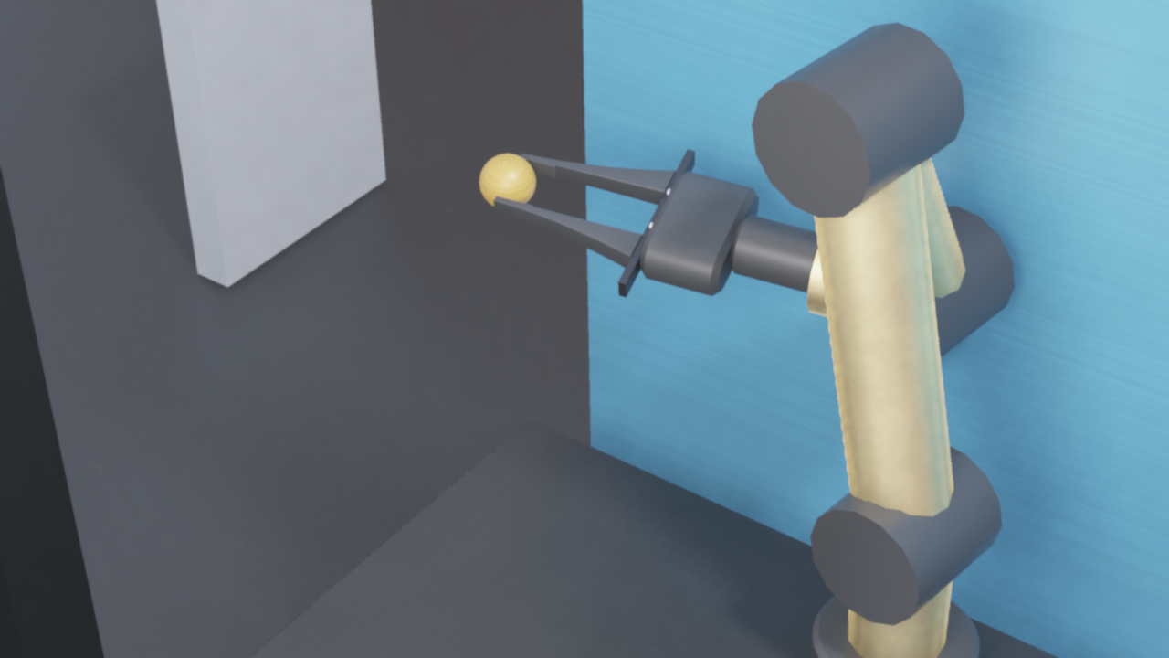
Check: the spot at pixel (900, 652) nearer than 1 m to camera? Answer in JSON. -> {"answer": false}
Estimate the distance from the camera to the ball seen at (508, 178). [metres] Answer in JSON. -> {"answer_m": 1.48}
Is the spot at pixel (838, 311) in front of the spot at pixel (461, 516), as seen from the camera? Answer in JSON. -> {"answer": true}
The spot at pixel (696, 492) and the spot at pixel (163, 196): which is further from the camera? Answer in JSON. -> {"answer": "spot at pixel (163, 196)"}
In this picture, how far from the camera is the spot at pixel (1001, 547) (metres)? Answer in JSON. -> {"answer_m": 1.57}
camera to the spot at pixel (1013, 326) distance pls
[metres] Answer in JSON. -> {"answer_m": 1.46}
